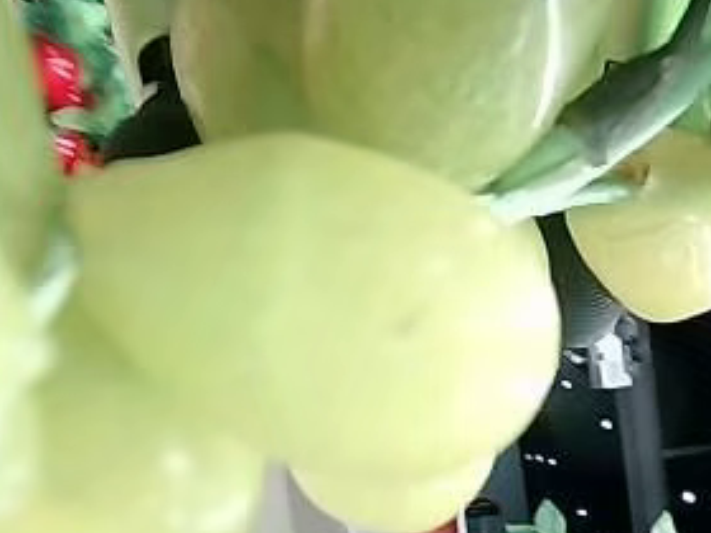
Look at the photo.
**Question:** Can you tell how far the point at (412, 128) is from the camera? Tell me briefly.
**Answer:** The camera is 6.5 cm from the point at (412, 128).

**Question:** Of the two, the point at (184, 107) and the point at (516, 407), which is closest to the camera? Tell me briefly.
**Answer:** The point at (516, 407) is the nearer one.

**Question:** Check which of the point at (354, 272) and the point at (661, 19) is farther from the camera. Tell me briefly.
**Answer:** It would be the point at (661, 19).

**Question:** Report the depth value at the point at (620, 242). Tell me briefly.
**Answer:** The depth is 12.3 cm.

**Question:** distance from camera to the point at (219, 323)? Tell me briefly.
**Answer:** Estimated at 6.1 cm.

